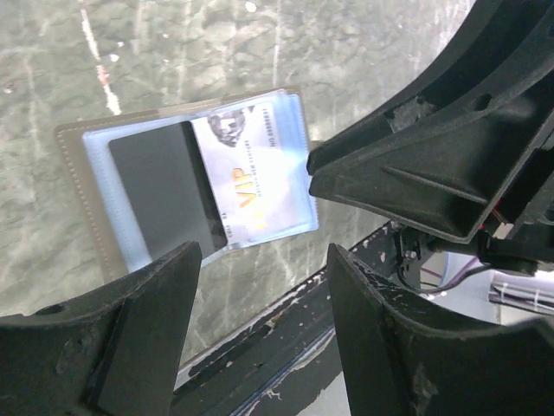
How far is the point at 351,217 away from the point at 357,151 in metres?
0.196

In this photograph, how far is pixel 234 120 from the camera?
0.702 feet

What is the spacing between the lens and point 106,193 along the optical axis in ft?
0.598

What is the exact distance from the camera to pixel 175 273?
117 mm

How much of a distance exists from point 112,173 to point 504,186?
0.187m

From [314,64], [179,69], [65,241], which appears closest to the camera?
[65,241]

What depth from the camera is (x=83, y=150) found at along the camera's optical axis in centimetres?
17.9

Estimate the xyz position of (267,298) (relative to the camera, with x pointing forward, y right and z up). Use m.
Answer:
(0.277, -0.007, -0.072)

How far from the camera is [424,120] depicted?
0.147 meters

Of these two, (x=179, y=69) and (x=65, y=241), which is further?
(x=179, y=69)

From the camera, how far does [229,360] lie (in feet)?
0.835

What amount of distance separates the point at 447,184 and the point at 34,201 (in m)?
0.200

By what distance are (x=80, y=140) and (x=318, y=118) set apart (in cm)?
19.3

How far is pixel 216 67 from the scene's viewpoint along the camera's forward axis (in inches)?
9.01

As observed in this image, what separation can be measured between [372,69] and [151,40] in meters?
0.238

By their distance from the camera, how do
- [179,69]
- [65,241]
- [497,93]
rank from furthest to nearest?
[179,69] → [65,241] → [497,93]

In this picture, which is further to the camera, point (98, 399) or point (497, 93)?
point (497, 93)

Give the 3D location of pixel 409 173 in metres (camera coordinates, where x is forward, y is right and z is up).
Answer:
(0.156, 0.062, 0.017)

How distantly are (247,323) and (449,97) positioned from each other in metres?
0.206

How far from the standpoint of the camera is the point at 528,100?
0.431 feet

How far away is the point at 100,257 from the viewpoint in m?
0.189

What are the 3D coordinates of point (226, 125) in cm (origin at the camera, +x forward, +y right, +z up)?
(21.4, -3.1, 5.4)

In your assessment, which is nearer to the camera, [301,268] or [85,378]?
[85,378]
